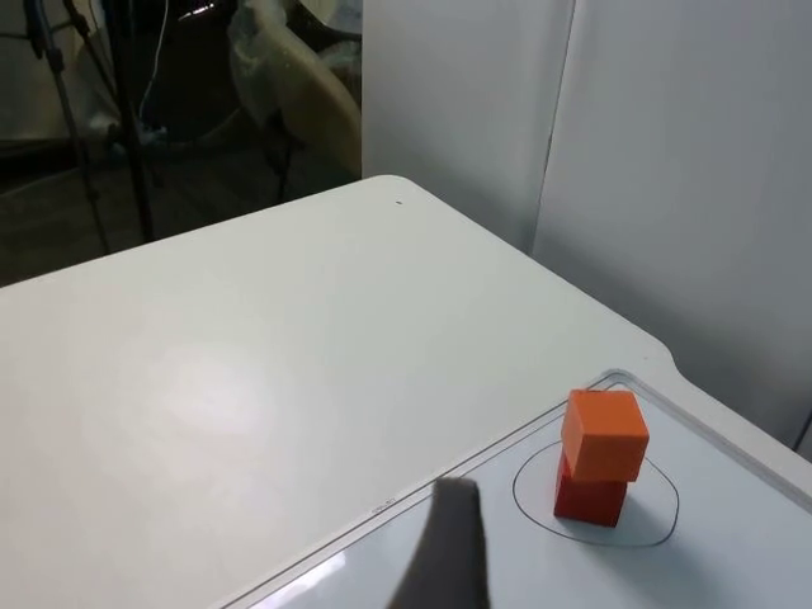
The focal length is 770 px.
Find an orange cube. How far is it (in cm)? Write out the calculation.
Location: (604, 432)
Edges: (605, 391), (605, 480)
Size in the image = 480 - 391 = 89 px
Physical size ≈ 6.7 cm
Depth = focal length · physical size / size in the image = 770 · 6.7 / 89 = 58.0 cm
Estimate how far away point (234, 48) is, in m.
2.08
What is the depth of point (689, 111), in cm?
75.9
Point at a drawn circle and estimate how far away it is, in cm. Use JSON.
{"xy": [650, 514], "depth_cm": 63.4}
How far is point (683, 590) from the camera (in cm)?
57.9
